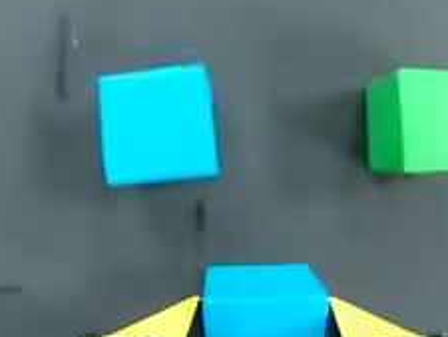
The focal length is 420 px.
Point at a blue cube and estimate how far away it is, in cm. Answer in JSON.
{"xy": [158, 136], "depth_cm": 10.9}
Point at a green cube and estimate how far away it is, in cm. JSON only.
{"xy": [429, 126], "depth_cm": 11.5}
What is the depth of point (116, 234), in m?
0.136
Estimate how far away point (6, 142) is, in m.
0.133
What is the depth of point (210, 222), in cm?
13.9
